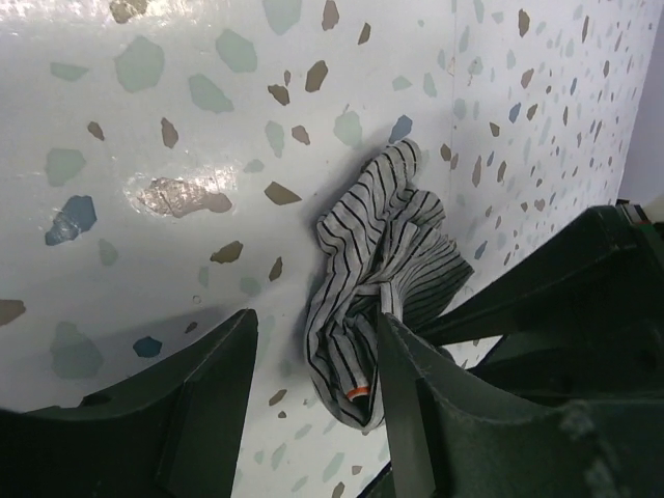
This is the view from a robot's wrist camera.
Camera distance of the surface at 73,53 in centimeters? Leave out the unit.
10.0

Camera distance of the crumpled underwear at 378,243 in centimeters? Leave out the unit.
18.9

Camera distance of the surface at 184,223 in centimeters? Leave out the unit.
13.3

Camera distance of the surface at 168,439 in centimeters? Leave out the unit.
6.8

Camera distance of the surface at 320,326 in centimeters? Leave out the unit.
18.4

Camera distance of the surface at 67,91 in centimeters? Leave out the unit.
10.1

